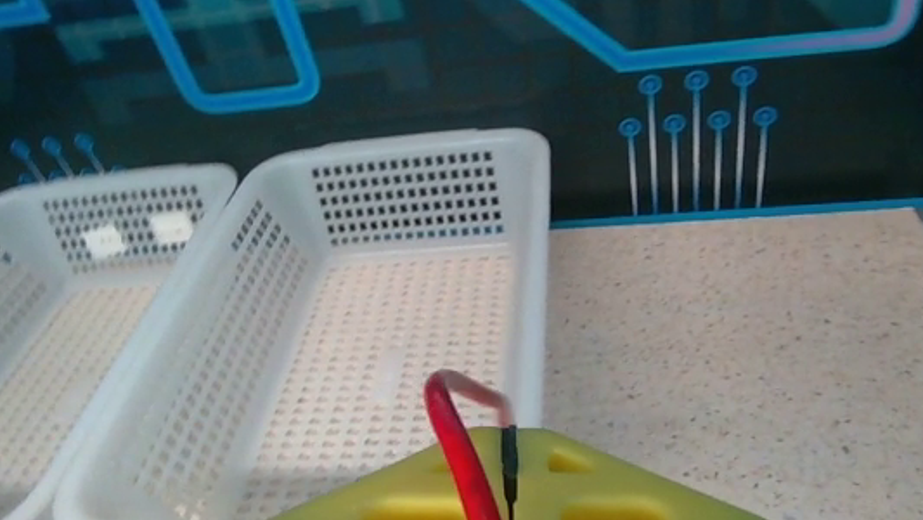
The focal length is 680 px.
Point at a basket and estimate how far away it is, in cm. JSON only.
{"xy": [362, 266], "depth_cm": 61.8}
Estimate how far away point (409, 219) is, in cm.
60.9
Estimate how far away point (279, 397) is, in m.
0.517
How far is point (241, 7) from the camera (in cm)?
54.7
